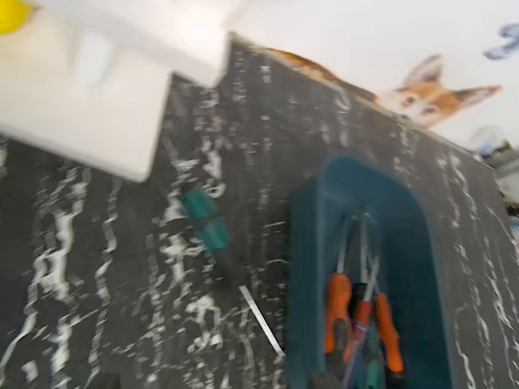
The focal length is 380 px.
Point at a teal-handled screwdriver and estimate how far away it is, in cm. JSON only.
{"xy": [200, 206], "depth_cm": 37.0}
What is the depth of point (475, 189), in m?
0.63
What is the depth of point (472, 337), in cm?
48.8
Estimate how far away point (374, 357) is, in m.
0.38
